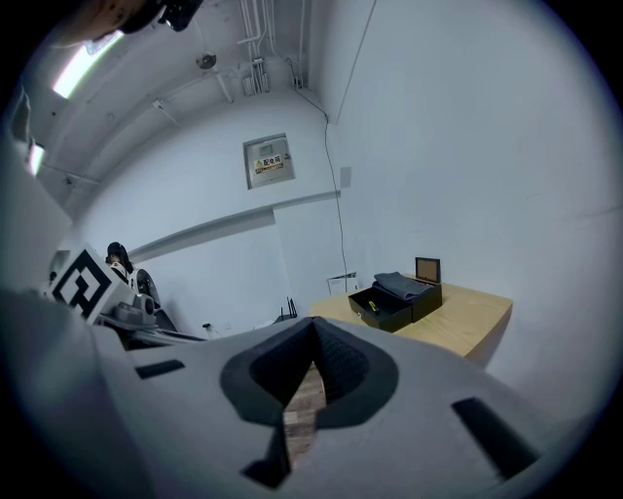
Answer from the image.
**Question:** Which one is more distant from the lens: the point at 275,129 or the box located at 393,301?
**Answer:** the point at 275,129

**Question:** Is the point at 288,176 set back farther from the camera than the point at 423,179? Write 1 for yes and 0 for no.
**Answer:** 1

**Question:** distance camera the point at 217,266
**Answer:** 1.38 metres

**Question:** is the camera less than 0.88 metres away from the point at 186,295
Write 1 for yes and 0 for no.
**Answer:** 0

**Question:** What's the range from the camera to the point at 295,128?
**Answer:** 1.29 metres

